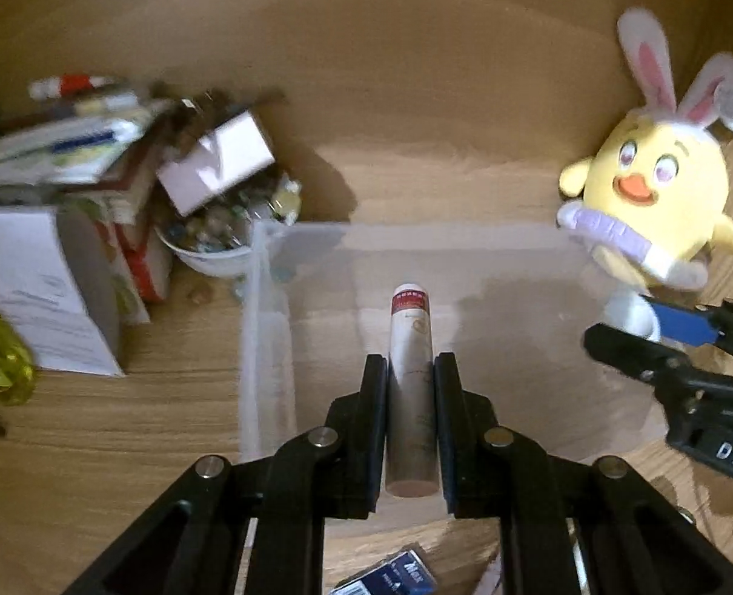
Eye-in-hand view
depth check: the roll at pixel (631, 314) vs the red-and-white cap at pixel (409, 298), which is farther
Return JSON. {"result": "roll"}
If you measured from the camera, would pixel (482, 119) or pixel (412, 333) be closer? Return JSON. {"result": "pixel (412, 333)"}
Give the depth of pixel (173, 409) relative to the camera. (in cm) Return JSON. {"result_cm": 20.4}
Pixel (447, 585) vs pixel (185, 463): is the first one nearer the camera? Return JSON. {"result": true}
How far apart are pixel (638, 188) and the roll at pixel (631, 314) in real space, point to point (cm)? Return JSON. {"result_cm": 16.5}
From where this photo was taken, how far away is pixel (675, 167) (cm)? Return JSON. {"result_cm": 22.0}
